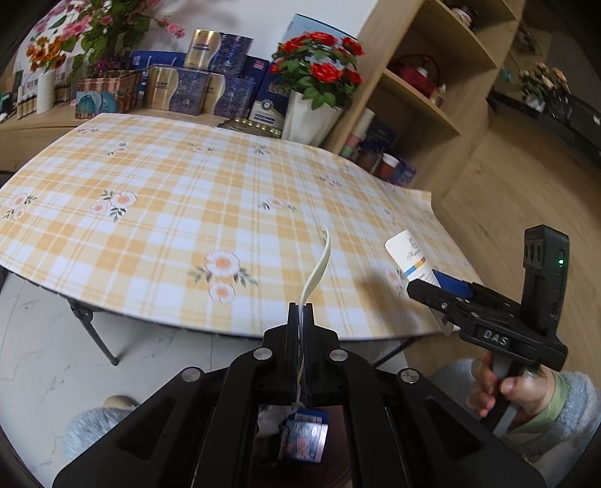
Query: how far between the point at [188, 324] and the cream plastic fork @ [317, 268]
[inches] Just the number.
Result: 4.9
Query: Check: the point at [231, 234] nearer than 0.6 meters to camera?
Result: yes
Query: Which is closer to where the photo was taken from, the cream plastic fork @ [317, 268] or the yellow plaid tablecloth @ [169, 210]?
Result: cream plastic fork
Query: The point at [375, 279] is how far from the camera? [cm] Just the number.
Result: 33.5
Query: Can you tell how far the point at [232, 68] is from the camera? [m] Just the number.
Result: 0.592
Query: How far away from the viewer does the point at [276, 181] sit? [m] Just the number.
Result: 0.430
